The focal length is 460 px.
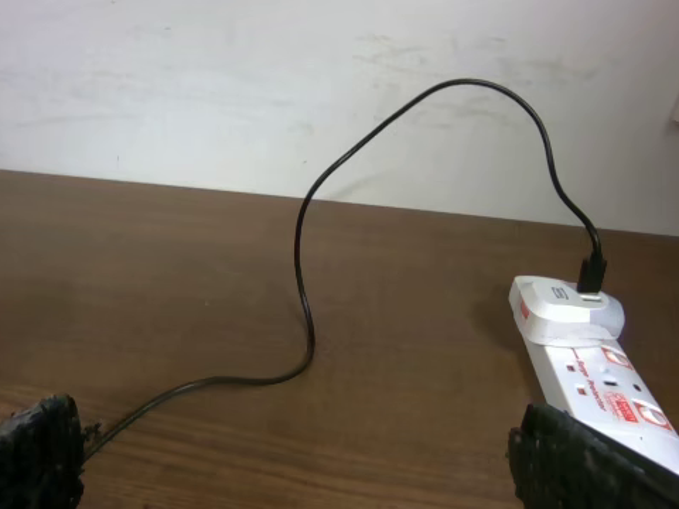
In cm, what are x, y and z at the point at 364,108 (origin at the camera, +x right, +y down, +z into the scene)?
(3.0, -18.1, 57.0)

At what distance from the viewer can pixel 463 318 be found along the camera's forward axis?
42.2 centimetres

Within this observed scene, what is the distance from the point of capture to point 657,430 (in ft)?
0.971

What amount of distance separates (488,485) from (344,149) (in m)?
0.427

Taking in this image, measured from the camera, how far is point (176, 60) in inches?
21.80

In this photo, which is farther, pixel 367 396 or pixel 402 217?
pixel 402 217

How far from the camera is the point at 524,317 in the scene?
367 mm

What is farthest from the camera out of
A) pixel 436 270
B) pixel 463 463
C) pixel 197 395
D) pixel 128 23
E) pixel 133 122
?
pixel 133 122

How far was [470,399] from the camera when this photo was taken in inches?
13.29

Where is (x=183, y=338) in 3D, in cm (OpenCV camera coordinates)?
(-12.7, 6.8, 36.3)

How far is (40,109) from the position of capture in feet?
1.949

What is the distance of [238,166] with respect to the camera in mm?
616

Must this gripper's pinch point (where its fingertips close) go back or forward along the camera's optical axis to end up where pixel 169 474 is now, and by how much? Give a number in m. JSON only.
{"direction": "forward", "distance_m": 0.166}

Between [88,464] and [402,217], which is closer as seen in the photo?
[88,464]

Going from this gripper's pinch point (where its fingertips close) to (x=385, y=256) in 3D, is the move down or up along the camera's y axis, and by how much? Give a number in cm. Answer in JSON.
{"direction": "up", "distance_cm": 3.2}

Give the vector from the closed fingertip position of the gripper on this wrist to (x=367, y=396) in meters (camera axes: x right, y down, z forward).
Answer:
(0.027, 0.067, 0.235)

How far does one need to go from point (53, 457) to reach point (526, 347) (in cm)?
35.7

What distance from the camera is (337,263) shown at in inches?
19.21

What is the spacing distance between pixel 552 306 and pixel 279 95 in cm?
39.7

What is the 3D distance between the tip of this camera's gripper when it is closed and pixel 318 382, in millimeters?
250

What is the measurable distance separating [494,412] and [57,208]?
539mm

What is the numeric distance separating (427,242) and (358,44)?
0.803 feet

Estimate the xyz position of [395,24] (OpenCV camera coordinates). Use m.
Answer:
(0.063, -0.261, 0.524)

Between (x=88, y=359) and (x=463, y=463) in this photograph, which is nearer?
(x=463, y=463)

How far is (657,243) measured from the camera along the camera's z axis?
59.5cm

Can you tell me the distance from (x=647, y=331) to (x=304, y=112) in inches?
16.91

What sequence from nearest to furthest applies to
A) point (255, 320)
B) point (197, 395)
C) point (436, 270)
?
1. point (197, 395)
2. point (255, 320)
3. point (436, 270)
